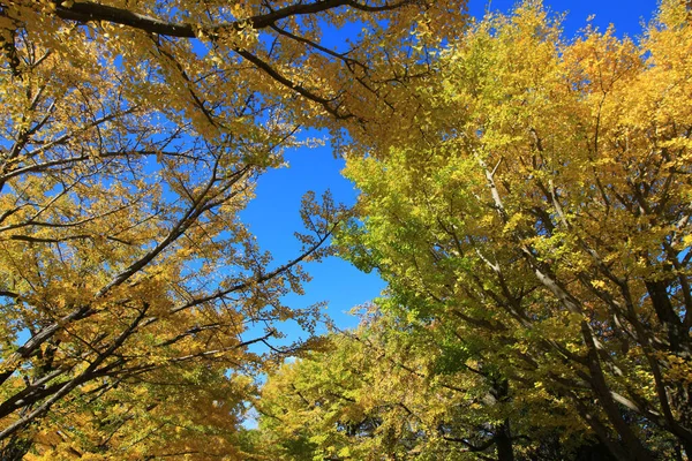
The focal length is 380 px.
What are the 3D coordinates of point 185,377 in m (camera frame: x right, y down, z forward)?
(-2.61, 2.38, 6.15)

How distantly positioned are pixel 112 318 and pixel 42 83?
267 centimetres

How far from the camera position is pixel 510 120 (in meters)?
7.27

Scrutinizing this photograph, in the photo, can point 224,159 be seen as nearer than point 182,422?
Yes

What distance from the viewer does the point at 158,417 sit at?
24.0 feet

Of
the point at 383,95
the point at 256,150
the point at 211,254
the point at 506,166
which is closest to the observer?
the point at 256,150

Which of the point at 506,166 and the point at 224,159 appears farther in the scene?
the point at 506,166

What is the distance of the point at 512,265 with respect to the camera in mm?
8367

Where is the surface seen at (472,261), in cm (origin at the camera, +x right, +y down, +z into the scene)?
(239, 58, 717)

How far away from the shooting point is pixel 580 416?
24.4ft

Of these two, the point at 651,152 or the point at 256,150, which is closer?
the point at 256,150

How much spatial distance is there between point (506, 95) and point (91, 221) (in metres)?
7.82

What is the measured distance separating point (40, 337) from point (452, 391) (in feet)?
33.9

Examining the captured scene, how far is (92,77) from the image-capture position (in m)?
5.26

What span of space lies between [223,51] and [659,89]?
7609 millimetres

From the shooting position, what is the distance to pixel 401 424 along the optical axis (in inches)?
435

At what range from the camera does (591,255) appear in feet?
21.3

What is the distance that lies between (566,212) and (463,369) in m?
3.83

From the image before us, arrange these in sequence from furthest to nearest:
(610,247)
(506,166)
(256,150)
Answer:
(506,166), (610,247), (256,150)

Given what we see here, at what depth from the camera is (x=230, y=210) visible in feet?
21.1

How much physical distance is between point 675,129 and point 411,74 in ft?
22.3

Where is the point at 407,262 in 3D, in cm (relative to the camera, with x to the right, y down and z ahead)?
(113, 58, 696)

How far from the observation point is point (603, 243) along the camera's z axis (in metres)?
7.18
